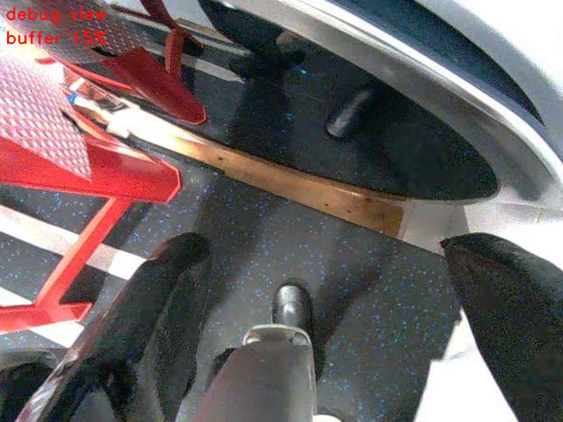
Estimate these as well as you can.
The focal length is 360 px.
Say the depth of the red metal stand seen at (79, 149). 0.355m
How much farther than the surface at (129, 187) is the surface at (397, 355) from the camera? 0.081m
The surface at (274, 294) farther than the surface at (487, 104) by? 0.486m
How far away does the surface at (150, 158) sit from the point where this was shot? 0.603m
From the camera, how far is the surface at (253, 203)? 0.628m
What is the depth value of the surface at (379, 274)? 0.605m
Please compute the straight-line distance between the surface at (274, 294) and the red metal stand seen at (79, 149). 0.387m
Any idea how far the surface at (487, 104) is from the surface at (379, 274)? 0.504m
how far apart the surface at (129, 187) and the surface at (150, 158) 0.100m
